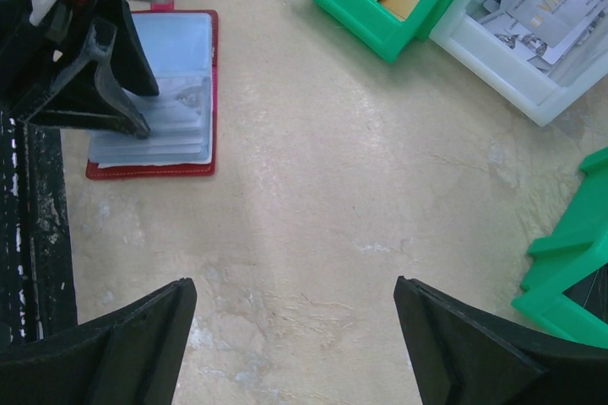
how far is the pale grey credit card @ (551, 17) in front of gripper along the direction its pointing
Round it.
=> The pale grey credit card @ (551, 17) is 26 centimeters ahead.
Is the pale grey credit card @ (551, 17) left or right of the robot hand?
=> I'd say right.
